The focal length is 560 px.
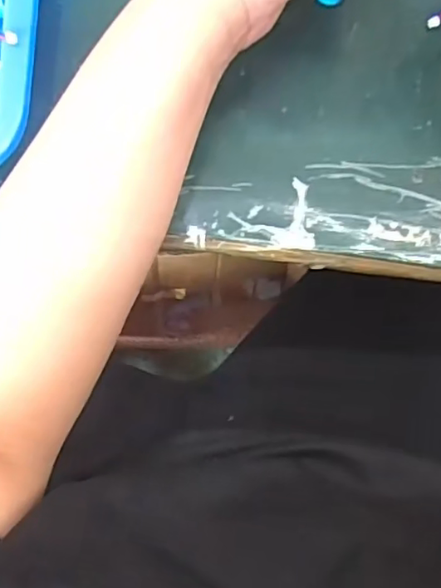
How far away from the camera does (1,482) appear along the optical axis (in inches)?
10.88

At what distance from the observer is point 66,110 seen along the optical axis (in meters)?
0.289

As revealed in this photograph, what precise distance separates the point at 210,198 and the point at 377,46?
12.7cm

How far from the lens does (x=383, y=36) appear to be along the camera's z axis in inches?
14.64

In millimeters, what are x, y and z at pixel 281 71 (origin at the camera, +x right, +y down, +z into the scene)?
(33, -125, 363)

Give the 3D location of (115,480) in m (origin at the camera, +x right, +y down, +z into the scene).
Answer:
(-0.063, 0.111, 0.317)

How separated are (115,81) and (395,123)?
0.556ft

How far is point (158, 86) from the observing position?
0.274 meters

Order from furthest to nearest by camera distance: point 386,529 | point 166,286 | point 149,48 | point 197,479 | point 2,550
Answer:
point 166,286
point 197,479
point 386,529
point 149,48
point 2,550

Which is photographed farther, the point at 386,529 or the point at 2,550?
the point at 386,529

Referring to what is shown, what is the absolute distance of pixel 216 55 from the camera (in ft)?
0.948

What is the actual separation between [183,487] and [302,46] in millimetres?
269

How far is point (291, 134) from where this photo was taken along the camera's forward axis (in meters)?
0.358

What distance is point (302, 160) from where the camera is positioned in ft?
1.173

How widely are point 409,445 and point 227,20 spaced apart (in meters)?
0.357

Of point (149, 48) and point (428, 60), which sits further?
point (428, 60)

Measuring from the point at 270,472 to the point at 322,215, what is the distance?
0.164m

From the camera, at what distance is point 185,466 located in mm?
353

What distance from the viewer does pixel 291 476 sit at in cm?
36.2

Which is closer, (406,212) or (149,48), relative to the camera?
(149,48)

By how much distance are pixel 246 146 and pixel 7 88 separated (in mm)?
139

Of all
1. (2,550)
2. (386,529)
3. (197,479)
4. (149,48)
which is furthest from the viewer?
(197,479)

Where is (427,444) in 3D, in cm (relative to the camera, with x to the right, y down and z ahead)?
(17.1, 12.9, 48.3)
